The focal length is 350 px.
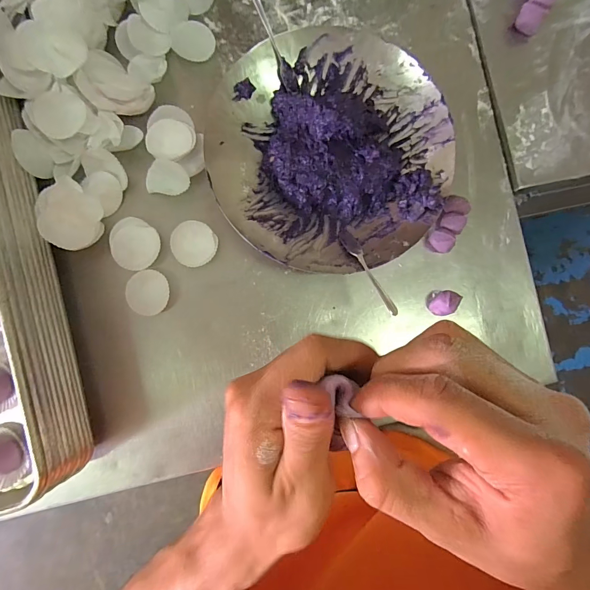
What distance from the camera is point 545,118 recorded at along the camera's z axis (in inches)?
20.35

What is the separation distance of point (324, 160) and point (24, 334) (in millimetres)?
391

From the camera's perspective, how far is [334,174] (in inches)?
17.48

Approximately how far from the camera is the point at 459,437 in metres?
0.12

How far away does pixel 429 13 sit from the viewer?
20.58 inches

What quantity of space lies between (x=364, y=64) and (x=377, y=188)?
171 mm

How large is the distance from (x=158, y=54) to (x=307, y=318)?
421 millimetres

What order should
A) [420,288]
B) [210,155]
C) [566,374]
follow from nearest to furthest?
[210,155]
[420,288]
[566,374]

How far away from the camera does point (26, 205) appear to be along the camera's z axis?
1.395 ft

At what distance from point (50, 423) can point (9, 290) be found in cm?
14.4

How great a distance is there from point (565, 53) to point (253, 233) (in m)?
0.55

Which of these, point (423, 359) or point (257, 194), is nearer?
point (423, 359)

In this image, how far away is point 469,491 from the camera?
132 mm

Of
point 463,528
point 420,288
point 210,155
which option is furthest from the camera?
point 420,288

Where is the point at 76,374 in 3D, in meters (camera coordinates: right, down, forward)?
(-0.272, 0.099, 0.434)

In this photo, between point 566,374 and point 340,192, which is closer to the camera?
point 340,192

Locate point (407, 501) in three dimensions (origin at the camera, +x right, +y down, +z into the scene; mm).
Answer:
(43, 79, 134)

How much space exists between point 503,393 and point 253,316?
37.7cm

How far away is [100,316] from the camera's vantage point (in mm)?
462

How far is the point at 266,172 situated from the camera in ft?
1.54

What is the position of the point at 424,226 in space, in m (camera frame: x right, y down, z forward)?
(0.166, -0.087, 0.446)

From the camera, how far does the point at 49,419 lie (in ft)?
1.20
